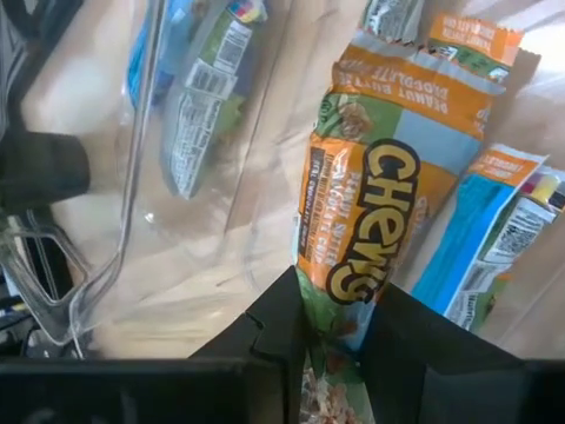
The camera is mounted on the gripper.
Looking at this photo, what's the depth of the orange-and-green foil-wrapped granola bar at (359,240)? Tell me briefly. 2.9 in.
For the spot at (68,186) and the spot at (173,223), whose distance to the camera is larger? Answer in a sentence. The spot at (68,186), it's more distant.
distance camera the spot at (201,75)
Tell me briefly. Approximately 8.3 in.
How far is the spot at (462,358) from where the picture was taken? Tell me briefly. Depth: 2.3 in.
distance from camera to the spot at (532,92)? Tell me briefly. 5.6 in from the camera.
Camera-to-spot at (498,165) range? Tell me briefly. Looks like 5.5 in.
